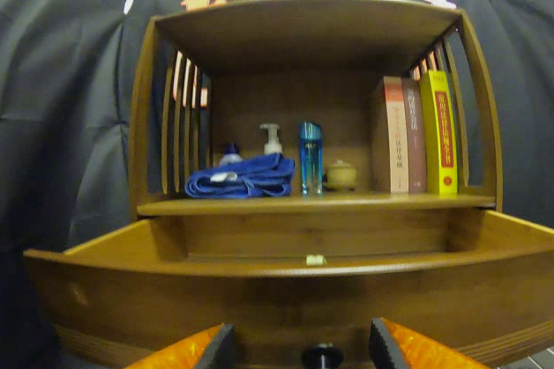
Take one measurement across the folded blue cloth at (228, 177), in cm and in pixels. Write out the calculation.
Physical size: about 18.9 cm
Opposite edges: (188, 179), (292, 174)
Size in pixels = sqrt((292 - 188)^2 + (179 - 174)^2) = 104 px
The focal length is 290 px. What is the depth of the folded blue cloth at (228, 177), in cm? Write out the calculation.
Distance = focal length * physical size / size in pixels = 290 * 18.9 / 104 = 52.7 cm
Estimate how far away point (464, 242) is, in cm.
41.6
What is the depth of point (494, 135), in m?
0.346
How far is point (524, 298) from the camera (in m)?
0.155
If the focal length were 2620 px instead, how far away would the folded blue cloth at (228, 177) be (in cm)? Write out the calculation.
Distance = focal length * physical size / size in pixels = 2620 * 18.9 / 104 = 476.1 cm
